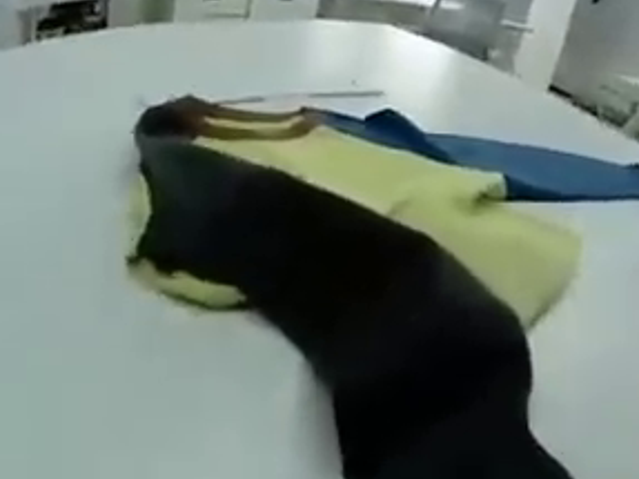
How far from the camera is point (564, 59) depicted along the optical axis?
453.6 centimetres

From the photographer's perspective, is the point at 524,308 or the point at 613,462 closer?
the point at 613,462

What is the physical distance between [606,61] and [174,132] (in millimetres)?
5254

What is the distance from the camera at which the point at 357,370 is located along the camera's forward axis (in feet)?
0.585

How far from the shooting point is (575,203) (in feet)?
1.311

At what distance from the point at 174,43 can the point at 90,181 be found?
53.0cm

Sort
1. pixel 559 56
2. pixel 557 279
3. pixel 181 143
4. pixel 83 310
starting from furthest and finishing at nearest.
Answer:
pixel 559 56 > pixel 181 143 > pixel 557 279 > pixel 83 310

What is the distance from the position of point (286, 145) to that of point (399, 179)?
0.346 feet

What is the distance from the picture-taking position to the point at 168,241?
244 mm

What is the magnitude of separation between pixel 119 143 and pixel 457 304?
0.333 m

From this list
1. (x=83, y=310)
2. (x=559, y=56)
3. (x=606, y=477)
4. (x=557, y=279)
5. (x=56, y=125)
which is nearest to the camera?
(x=606, y=477)

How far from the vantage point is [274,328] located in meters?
0.226

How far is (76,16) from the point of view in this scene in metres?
3.908

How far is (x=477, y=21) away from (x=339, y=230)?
2.947 meters

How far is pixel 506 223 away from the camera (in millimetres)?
293

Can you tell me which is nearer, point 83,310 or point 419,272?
point 419,272

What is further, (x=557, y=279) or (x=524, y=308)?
(x=557, y=279)

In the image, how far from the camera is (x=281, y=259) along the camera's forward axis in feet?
0.737

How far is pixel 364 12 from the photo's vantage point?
2814 millimetres

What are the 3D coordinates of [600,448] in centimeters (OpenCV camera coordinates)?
(13.0, 9.7, 17.5)

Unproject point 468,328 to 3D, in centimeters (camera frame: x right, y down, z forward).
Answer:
(6.1, 3.6, 18.2)

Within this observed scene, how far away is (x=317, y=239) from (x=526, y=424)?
128mm

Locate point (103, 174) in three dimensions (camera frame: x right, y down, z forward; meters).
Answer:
(-0.171, -0.054, 0.340)
